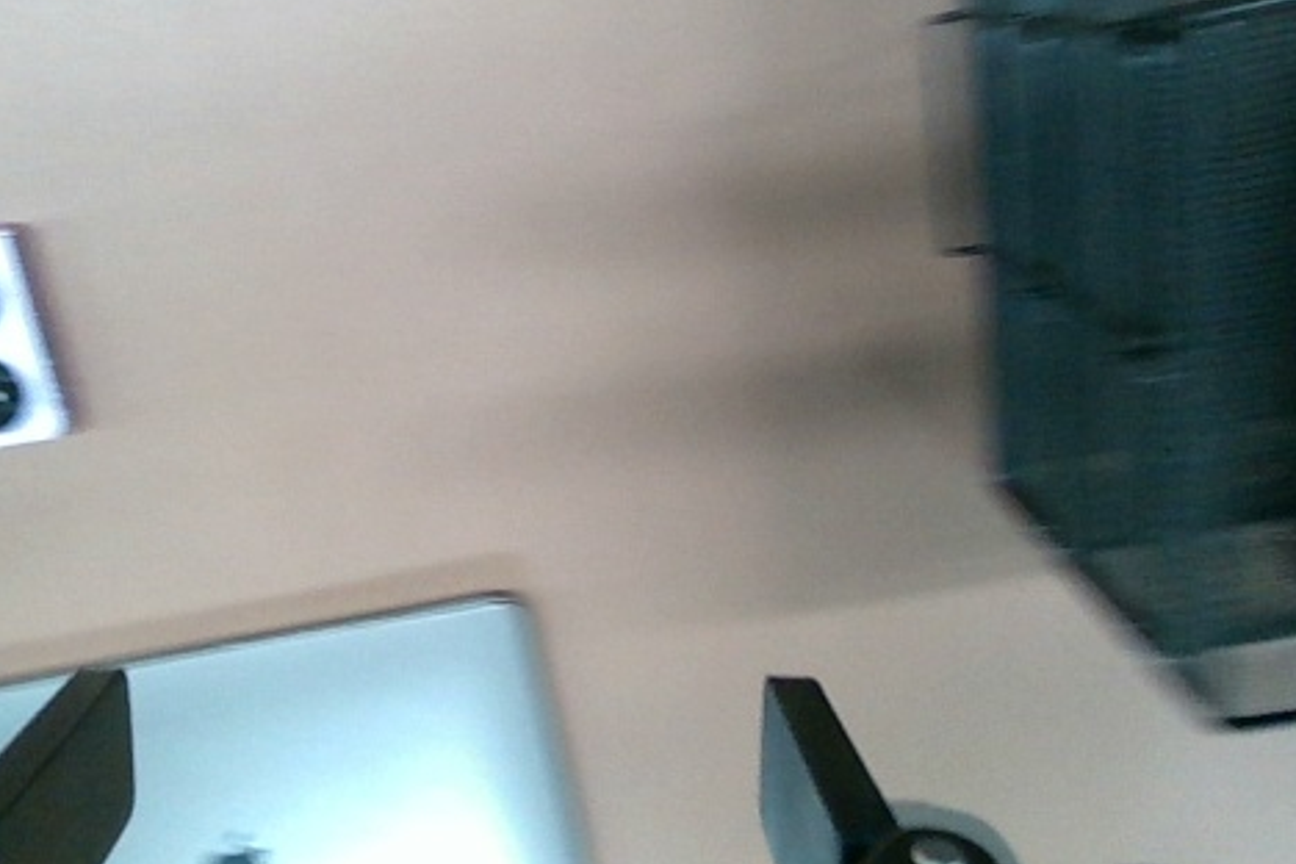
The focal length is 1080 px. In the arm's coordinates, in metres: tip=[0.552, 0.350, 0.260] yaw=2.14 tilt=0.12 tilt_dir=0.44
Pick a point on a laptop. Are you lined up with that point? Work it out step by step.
Laptop: at (358, 807)
Going straight down, the gripper lands at: (503, 307)
Offset right in the image ≈ -0.070 m
Offset up in the image ≈ -0.226 m
Image right, in the arm's axes = (cos(yaw), sin(yaw)) = (cos(2.14), sin(2.14)) = (-0.539, 0.842)
Image up, in the arm's axes = (-sin(yaw), cos(yaw)) = (-0.842, -0.539)
Move = offset right × image right + offset up × image up = -0.070 × (-0.539, 0.842) + (-0.226) × (-0.842, -0.539) = (0.228, 0.063) m
Target = tip + move = (0.552, 0.350) + (0.228, 0.063) = (0.780, 0.413) m
Length of the move = √(0.228² + 0.063²) = 0.237 m
Lined up (within 0.02 m)? 0.237 ≥ 0.02, so no
